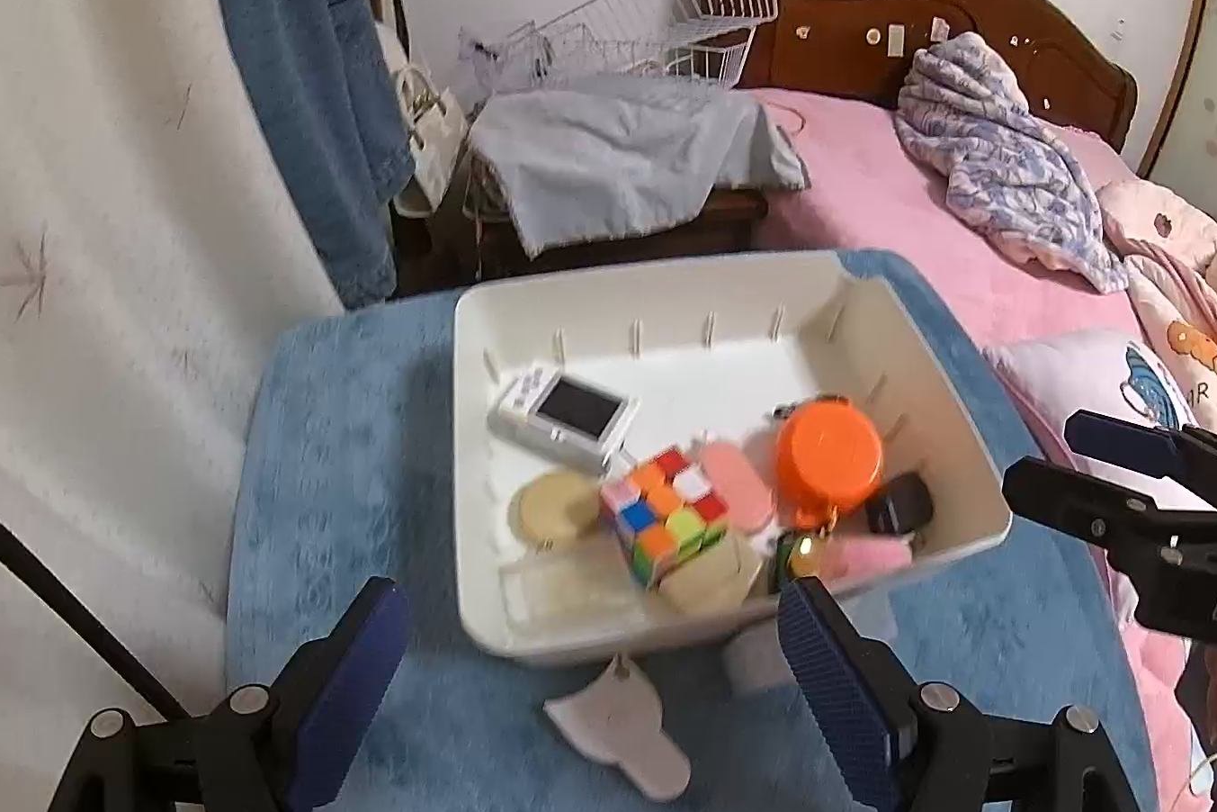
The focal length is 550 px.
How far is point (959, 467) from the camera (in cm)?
29.7
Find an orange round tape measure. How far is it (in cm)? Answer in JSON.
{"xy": [828, 442], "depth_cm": 33.0}
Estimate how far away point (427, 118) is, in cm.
74.1
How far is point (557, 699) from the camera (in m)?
0.29
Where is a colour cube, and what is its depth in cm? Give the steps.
Position in the image: (664, 511)
Edges: (621, 540), (708, 482)
Apparent size = √((708 - 621)² + (540 - 482)²) = 105 px
Real size ≈ 5.8 cm
Depth = focal length × real size / apparent size = 550 × 5.8 / 105 = 30.4 cm
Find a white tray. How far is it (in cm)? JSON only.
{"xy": [713, 340], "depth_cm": 42.8}
